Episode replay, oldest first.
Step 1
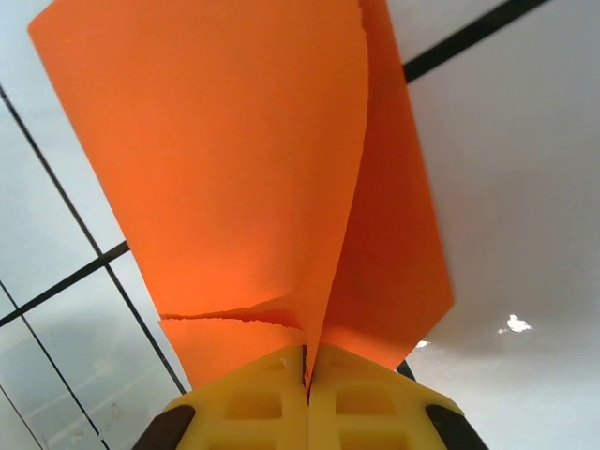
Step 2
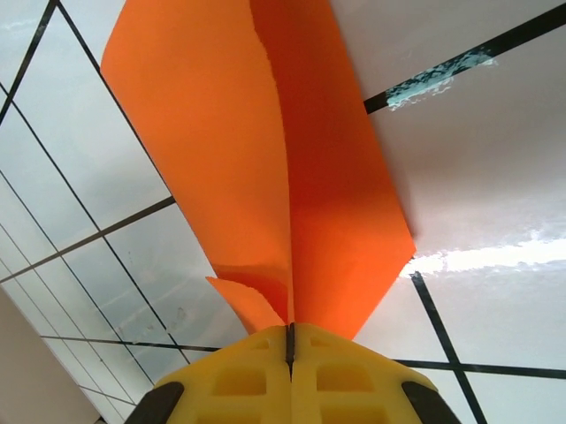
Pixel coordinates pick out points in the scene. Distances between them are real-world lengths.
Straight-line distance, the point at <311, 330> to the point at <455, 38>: 7.8 centimeters.
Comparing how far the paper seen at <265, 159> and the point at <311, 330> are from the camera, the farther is the paper seen at <265, 159>.
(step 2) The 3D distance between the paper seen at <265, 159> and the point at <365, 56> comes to 4.7 centimeters.
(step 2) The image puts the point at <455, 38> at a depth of 8.3 centimeters.
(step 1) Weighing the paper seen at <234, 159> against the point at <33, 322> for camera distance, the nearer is the paper seen at <234, 159>.
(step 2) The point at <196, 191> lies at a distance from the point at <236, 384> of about 10.1 centimeters.
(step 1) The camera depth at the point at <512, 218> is 7.6 centimeters.
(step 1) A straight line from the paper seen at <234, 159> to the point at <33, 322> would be 17.6 centimeters long.
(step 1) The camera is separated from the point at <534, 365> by 8.5 centimeters.
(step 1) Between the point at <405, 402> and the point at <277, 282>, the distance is 5.4 centimeters.
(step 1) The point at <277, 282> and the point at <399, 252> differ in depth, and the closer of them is the point at <399, 252>.
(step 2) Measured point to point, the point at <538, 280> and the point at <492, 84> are 5.7 centimeters apart.
